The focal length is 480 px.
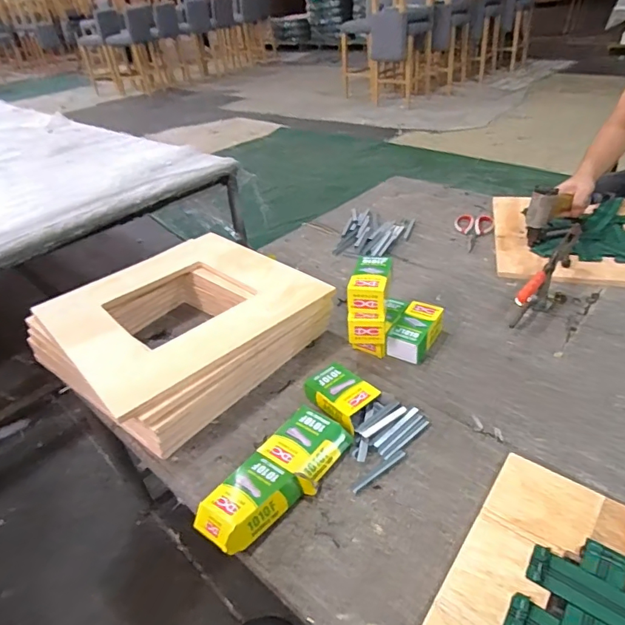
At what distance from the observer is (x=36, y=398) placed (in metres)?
1.626

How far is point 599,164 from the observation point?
114.6 centimetres

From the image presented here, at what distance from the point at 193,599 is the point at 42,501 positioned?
1.897ft

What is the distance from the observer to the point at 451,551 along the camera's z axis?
588 mm

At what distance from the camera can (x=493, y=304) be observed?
0.990 metres

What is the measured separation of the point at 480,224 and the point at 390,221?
0.237 metres

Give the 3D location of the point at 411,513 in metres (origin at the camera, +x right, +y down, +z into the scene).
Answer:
(0.132, 0.268, 0.637)

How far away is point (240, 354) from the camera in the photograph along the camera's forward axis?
0.776 metres

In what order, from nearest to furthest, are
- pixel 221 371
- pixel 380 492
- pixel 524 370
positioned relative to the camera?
1. pixel 380 492
2. pixel 221 371
3. pixel 524 370

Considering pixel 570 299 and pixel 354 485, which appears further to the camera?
pixel 570 299

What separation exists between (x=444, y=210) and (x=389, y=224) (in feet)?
0.601

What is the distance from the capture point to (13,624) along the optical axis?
3.513 feet

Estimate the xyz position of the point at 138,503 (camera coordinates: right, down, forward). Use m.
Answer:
(-0.470, 0.516, 1.288)

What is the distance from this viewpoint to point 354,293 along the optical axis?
0.831 metres

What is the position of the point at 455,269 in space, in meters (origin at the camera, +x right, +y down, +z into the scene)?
(0.336, -0.101, 1.123)

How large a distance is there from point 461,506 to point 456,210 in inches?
36.60

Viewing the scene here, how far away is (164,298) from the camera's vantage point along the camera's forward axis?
3.386 ft

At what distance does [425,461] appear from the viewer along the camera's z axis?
69.9 centimetres

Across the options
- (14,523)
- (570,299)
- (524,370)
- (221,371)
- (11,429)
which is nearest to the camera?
(221,371)

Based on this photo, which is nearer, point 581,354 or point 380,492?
point 380,492

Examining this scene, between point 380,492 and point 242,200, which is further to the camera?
point 242,200

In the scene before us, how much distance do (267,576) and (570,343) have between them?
660 mm

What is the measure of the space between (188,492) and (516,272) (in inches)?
32.16
